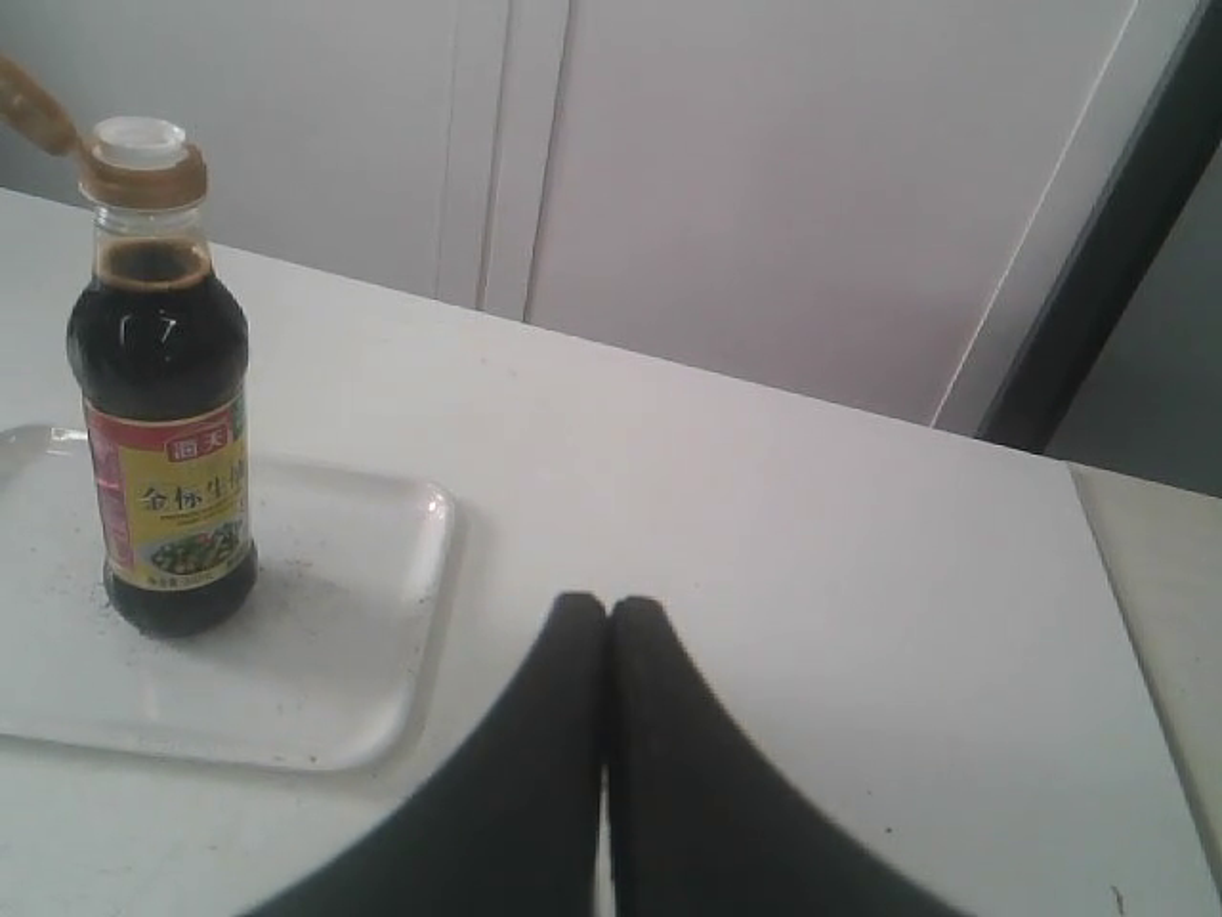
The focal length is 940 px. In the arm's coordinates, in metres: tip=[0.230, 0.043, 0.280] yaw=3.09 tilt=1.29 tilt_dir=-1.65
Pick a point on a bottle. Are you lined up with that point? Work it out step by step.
Bottle: at (165, 442)
Spot straight below the gripper: below the picture
Error right in the picture ≈ -0.158 m
Error up in the picture ≈ 0.223 m
Picture right, in the arm's axes = (cos(yaw), sin(yaw)) = (cos(3.09), sin(3.09)) = (-0.999, 0.052)
Picture up, in the arm's axes = (-sin(yaw), cos(yaw)) = (-0.052, -0.999)
Move = error right · picture right + error up · picture up = -0.158 · (-0.999, 0.052) + 0.223 · (-0.052, -0.999) = (0.146, -0.231) m
New position = tip + move = (0.230, 0.043) + (0.146, -0.231) = (0.376, -0.188) m
Length of the move = √(0.146² + (-0.231)²) = 0.273 m
Lined up (within 0.02 m)? 0.273 ≥ 0.02, so no
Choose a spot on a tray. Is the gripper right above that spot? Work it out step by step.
Tray: at (344, 648)
Spot straight below the gripper: below the picture
Error right in the picture ≈ -0.093 m
Error up in the picture ≈ 0.227 m
Picture right, in the arm's axes = (cos(yaw), sin(yaw)) = (cos(3.09), sin(3.09)) = (-0.999, 0.052)
Picture up, in the arm's axes = (-sin(yaw), cos(yaw)) = (-0.052, -0.999)
Move = error right · picture right + error up · picture up = -0.093 · (-0.999, 0.052) + 0.227 · (-0.052, -0.999) = (0.081, -0.232) m
New position = tip + move = (0.230, 0.043) + (0.081, -0.232) = (0.311, -0.189) m
Length of the move = √(0.081² + (-0.232)²) = 0.246 m
Lined up (within 0.02 m)? 0.246 ≥ 0.02, so no
